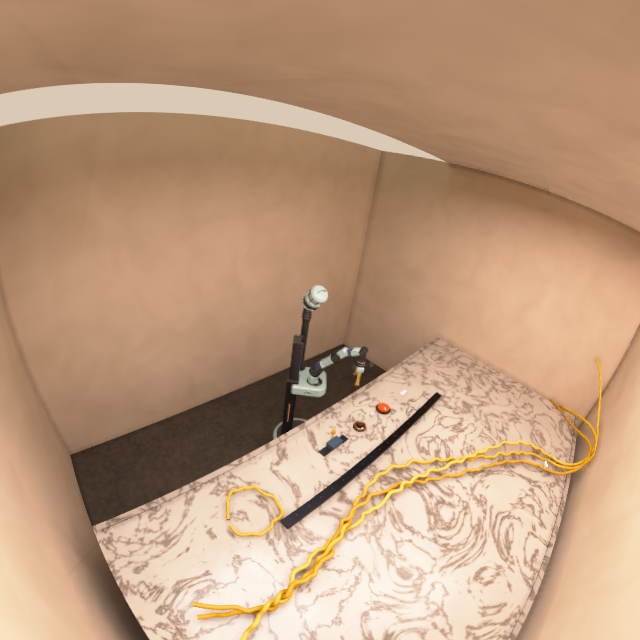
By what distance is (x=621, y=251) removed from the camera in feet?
5.42

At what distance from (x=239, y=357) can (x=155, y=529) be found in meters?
2.03

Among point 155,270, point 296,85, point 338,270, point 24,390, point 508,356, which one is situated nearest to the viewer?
point 296,85

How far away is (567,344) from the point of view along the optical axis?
2199 mm

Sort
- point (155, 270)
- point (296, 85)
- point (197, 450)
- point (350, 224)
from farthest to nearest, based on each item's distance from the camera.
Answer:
point (350, 224)
point (197, 450)
point (155, 270)
point (296, 85)

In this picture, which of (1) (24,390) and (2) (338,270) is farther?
(2) (338,270)

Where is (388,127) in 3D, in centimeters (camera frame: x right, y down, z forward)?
(40.2, -113.0, 153.7)

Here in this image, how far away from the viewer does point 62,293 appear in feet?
5.05

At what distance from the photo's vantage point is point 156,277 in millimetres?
2037

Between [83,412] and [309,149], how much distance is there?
117.76 inches

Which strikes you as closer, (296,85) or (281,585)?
(296,85)

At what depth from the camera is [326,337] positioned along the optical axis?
3.96m

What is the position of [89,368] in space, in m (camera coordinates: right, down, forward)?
(-1.761, 0.371, 1.878)

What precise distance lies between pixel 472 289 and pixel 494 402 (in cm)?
113.7

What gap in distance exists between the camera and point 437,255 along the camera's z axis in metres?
3.00

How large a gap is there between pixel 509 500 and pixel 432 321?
2114 millimetres

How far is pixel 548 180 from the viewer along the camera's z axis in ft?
4.96

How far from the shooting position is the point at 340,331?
4.14 m

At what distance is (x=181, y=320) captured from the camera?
2.35 metres

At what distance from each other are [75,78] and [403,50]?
1021 millimetres

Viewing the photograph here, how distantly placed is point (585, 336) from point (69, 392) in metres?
4.37

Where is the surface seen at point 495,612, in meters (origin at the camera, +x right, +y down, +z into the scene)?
(0.845, 1.409, 0.823)

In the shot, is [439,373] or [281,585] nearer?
[281,585]
